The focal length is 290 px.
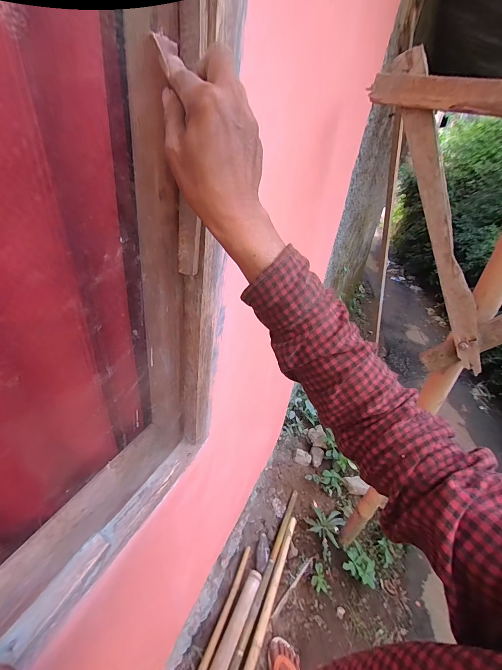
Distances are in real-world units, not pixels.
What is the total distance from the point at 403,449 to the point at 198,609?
120.6 centimetres

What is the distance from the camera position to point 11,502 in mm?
376

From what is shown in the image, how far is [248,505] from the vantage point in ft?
4.416

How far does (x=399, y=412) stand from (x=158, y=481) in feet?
1.269

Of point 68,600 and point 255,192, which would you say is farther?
point 68,600

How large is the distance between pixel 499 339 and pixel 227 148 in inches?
26.50

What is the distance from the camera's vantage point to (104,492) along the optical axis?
42.8cm

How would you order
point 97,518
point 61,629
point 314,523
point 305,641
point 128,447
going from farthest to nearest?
point 314,523
point 305,641
point 61,629
point 128,447
point 97,518

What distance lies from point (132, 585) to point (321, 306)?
3.484 feet

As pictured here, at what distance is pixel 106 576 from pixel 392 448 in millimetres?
969

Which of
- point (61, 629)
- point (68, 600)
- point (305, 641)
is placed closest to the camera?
point (68, 600)

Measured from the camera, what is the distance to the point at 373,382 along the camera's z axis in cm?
26.0

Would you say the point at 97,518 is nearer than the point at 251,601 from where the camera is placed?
Yes

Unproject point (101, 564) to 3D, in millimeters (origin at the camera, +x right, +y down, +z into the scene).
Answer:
(-189, 289, 367)

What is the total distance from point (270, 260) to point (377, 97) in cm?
54.2

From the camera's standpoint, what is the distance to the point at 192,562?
1054 mm

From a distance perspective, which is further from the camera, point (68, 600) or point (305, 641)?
point (305, 641)

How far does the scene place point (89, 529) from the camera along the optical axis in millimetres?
388

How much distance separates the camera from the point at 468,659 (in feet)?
0.523

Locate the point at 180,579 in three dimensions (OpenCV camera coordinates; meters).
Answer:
(-0.241, 0.834, 0.993)

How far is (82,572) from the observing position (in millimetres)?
349

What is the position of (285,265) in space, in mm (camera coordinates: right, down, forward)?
(29, -58, 241)

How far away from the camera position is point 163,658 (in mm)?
854
